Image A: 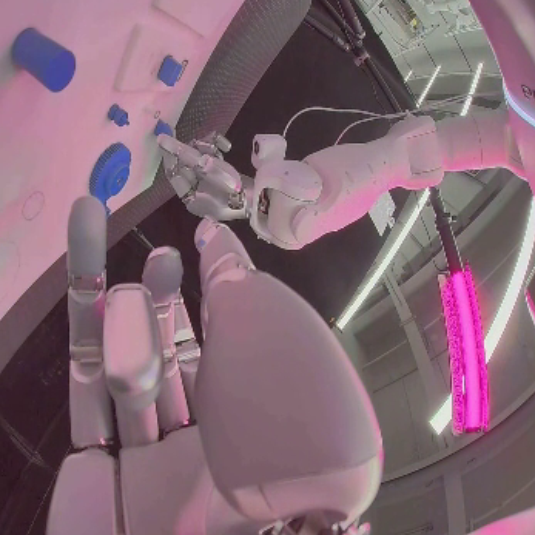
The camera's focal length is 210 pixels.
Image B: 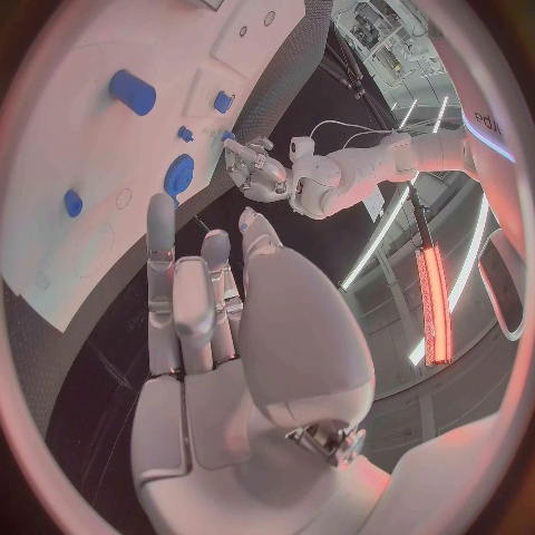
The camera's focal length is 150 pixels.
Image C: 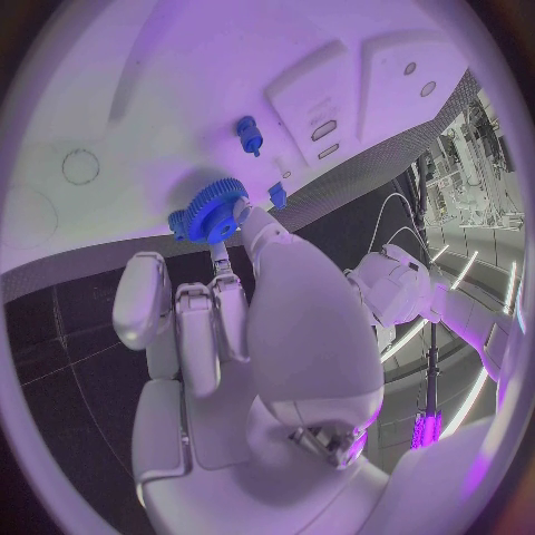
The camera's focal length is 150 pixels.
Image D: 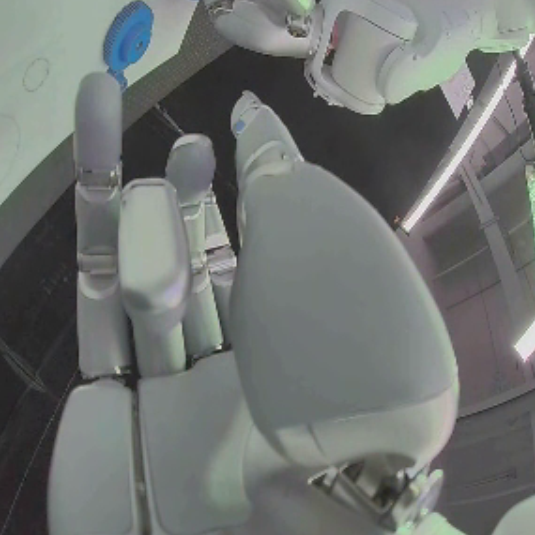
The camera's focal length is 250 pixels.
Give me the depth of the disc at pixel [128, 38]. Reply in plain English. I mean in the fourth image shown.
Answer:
The disc at pixel [128, 38] sits about 17 centimetres away.
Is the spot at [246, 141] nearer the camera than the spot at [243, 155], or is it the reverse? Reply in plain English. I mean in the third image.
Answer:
The spot at [246, 141] is nearer the lens.
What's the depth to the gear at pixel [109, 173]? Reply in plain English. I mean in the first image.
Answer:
18 centimetres from the camera.
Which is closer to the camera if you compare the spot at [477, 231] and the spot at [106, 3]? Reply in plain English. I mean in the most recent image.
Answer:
The spot at [106, 3] is the nearer one.
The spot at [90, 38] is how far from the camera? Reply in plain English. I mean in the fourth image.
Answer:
It's 14 centimetres away.
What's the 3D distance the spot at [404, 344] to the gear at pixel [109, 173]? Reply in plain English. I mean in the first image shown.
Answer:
Straight line: 337 centimetres.
